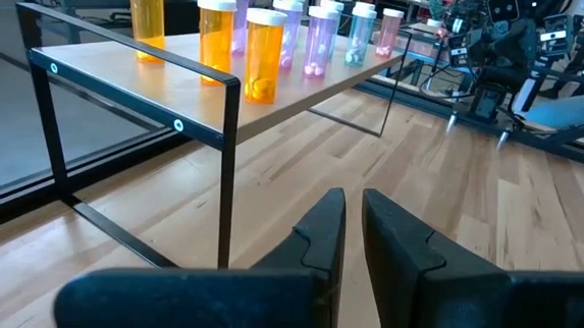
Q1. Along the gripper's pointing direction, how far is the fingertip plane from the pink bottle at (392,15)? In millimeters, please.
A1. The pink bottle at (392,15): 376 millimeters.

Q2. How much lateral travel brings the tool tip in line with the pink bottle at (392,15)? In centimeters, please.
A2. Probably 7.5 centimeters to the right.

